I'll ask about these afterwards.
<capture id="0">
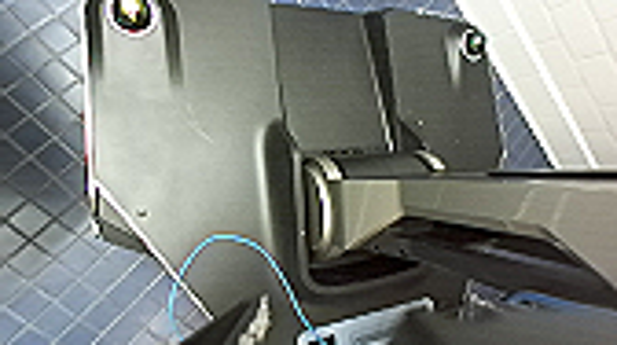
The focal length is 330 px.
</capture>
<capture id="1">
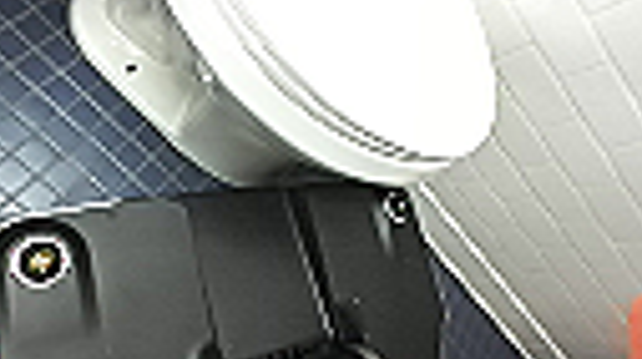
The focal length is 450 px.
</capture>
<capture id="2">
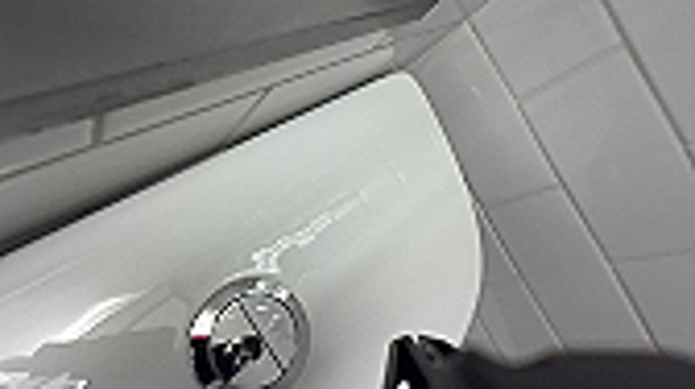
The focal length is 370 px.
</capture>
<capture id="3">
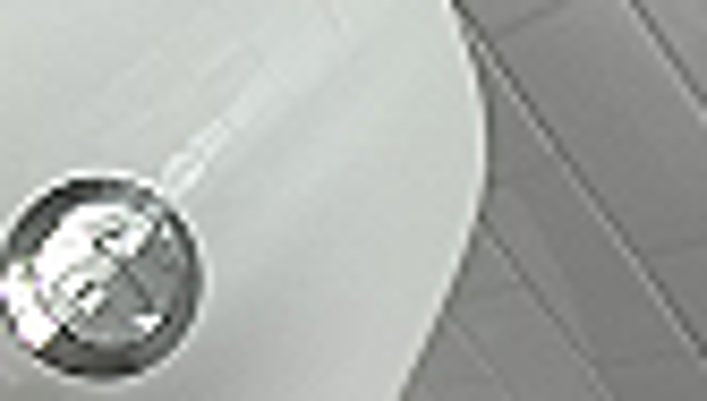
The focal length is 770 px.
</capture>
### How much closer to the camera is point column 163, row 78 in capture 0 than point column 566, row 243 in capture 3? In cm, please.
7.4

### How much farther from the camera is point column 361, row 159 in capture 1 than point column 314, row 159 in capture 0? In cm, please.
17.8

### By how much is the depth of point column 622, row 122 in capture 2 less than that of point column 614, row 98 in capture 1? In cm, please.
45.7

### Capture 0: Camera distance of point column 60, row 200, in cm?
58.2

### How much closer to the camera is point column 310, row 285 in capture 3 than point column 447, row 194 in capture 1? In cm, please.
80.4

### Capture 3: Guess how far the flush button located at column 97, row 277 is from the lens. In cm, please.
21.7

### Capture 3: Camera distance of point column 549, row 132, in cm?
42.2

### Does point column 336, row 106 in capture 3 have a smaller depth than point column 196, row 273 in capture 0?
Yes.

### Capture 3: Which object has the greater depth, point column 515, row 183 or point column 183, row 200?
point column 515, row 183

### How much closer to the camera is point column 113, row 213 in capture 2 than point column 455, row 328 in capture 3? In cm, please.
39.3

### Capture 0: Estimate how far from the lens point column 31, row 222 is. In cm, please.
56.7

